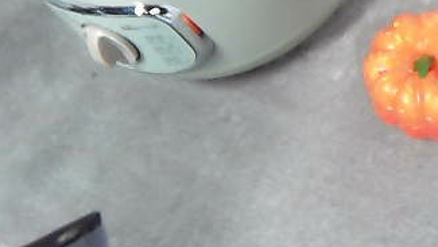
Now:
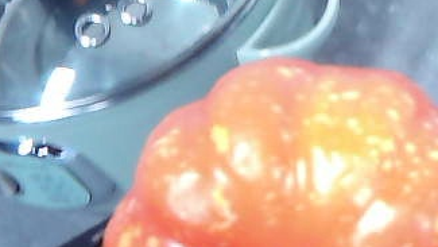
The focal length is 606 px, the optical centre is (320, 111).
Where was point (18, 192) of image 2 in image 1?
[139, 58]
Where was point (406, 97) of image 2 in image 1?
moved
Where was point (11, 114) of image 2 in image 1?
out of view
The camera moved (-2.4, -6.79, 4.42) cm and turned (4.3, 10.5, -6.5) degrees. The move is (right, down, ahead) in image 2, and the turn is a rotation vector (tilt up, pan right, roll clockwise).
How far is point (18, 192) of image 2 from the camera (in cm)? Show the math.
Same point in image 1: (139, 58)
Lens distortion: small
Without the rotation = (139, 58) rotated by (-4.3, -10.5, 6.5) degrees = (16, 73)
Parallax in y = 73 - 192 = -119 px
Pixels from centre = 73 - 111 = -38 px
Depth = (focal length * move down - pixels from centre * move ahead) / parallax = (606 * (-6.79) - (-38) * 4.42) / (-119) = (-4114.74 - (-167.96)) / (-119) = -3946.78 / (-119) = 33.2 cm
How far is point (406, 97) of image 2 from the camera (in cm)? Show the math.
Same point in image 1: it moved, so can't triangulate
Depth ≈ 10.2 cm
